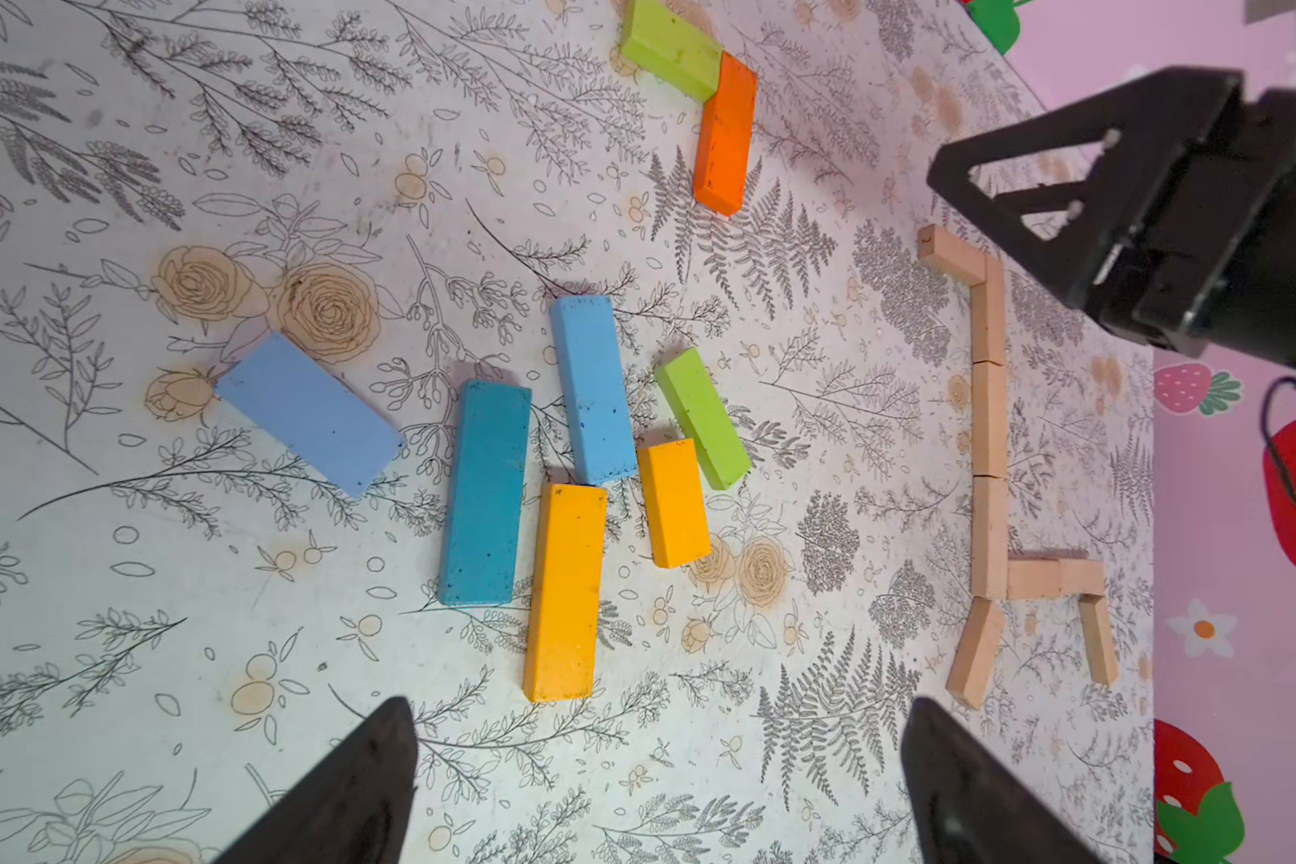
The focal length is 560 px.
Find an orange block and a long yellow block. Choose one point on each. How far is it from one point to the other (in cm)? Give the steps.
Orange block: at (727, 114), depth ≈ 33.1 cm
Long yellow block: at (561, 658), depth ≈ 24.9 cm
Offset across the image ≈ 28.0 cm
Depth offset = 33.1 − 24.9 = 8.2 cm
Distance = √(offset across the image² + depth offset²) = √(28.0² + 8.2²) = 29.2 cm
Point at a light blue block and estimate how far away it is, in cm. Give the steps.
Pixel: (583, 315)
Edge pixels: (563, 393), (624, 384)
Apparent size = √((624 − 563)² + (393 − 384)²) = 62 px
Actual size ≈ 3.0 cm
Depth = focal length × actual size ÷ apparent size = 560 × 3.0 ÷ 62 = 27.1 cm
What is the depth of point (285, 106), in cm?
22.5
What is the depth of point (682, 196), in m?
0.33
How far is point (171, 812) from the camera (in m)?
0.19
